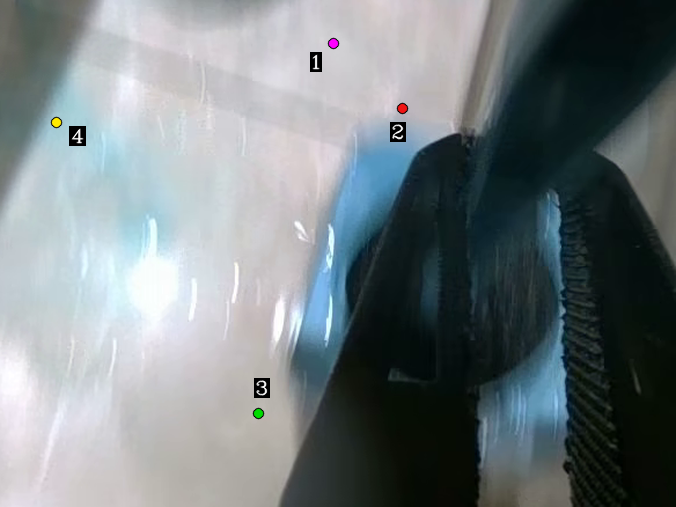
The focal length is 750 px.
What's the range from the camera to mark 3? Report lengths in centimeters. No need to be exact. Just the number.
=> 43
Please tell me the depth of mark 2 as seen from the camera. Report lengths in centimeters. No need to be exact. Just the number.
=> 45
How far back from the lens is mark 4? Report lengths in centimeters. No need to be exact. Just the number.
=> 43
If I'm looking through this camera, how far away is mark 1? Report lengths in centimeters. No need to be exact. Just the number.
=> 45
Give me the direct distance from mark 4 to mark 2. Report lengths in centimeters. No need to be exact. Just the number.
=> 20
